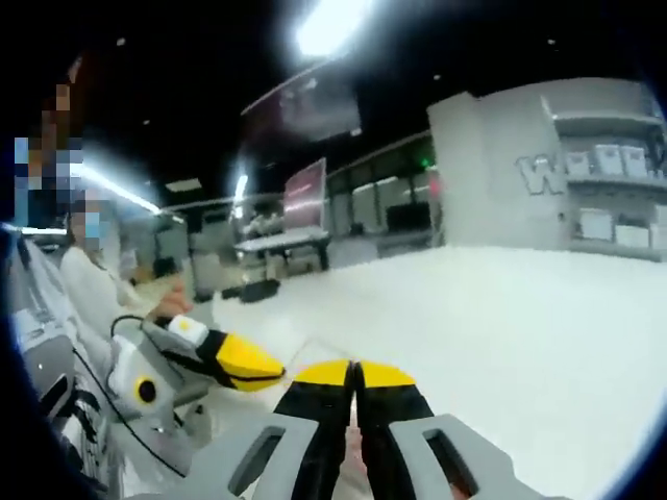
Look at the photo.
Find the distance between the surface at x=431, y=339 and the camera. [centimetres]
Roughly 26.1 centimetres.
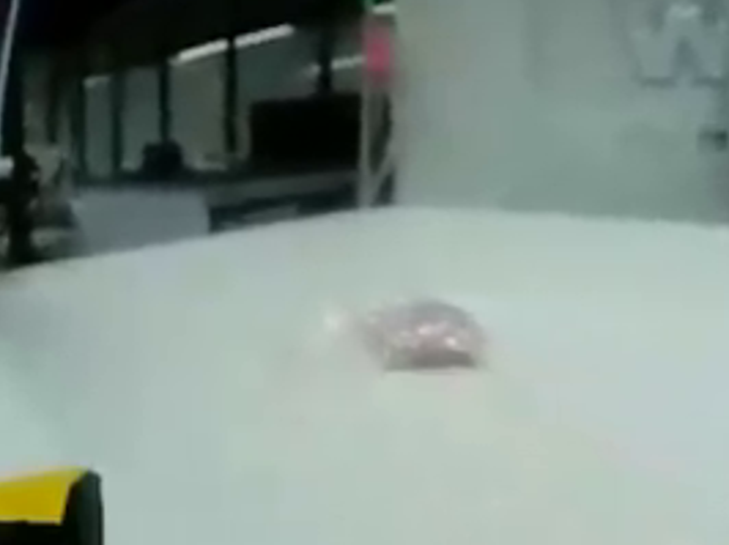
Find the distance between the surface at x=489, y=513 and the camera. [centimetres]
Roughly 20.4 centimetres.
